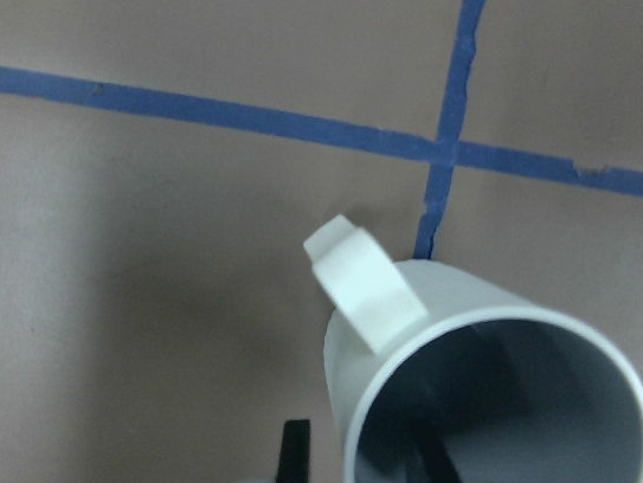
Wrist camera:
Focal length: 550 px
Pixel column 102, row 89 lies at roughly 213 millimetres from the camera.
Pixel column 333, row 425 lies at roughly 245 millimetres from the camera.
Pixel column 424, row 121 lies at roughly 225 millimetres from the camera.
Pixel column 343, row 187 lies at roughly 227 millimetres from the camera.
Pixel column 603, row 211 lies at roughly 237 millimetres from the camera.
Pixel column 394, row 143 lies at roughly 225 millimetres from the camera.
